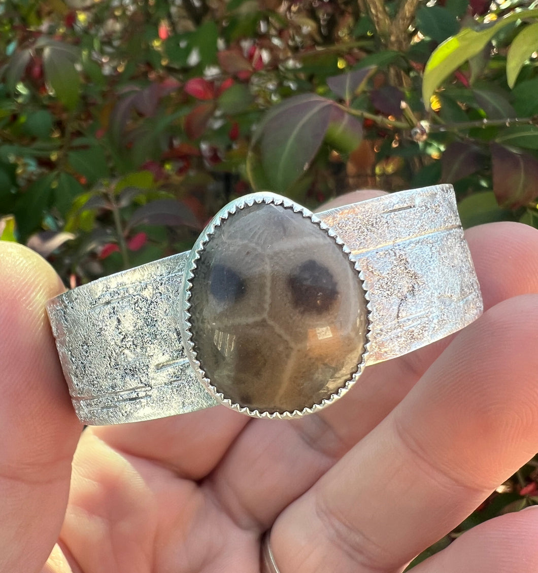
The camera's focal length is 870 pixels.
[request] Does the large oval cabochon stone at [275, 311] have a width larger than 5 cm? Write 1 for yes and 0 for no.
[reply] 0
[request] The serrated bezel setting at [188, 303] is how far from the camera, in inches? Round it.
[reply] approx. 5 in
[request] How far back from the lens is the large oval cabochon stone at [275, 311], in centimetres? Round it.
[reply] approx. 11 cm
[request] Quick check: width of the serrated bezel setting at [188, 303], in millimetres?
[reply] approx. 25 mm
